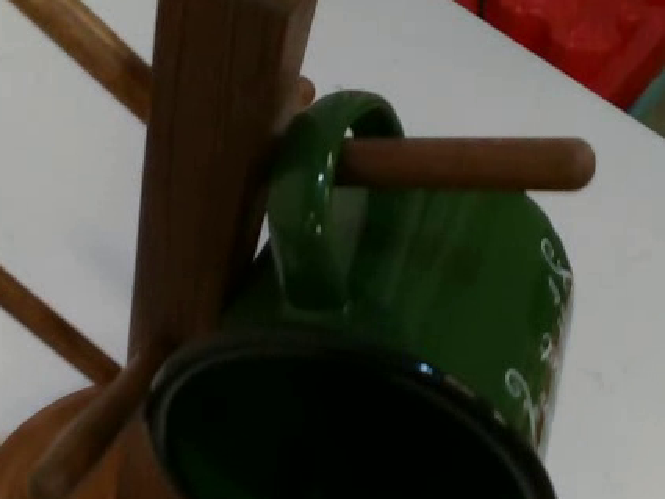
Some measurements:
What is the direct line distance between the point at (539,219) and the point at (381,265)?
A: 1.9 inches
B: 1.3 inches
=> A: 1.9 inches
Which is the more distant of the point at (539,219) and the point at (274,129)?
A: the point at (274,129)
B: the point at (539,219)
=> B: the point at (539,219)
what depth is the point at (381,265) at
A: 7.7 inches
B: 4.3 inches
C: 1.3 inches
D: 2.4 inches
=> A: 7.7 inches
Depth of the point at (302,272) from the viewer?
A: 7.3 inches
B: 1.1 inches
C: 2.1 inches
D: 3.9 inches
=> A: 7.3 inches
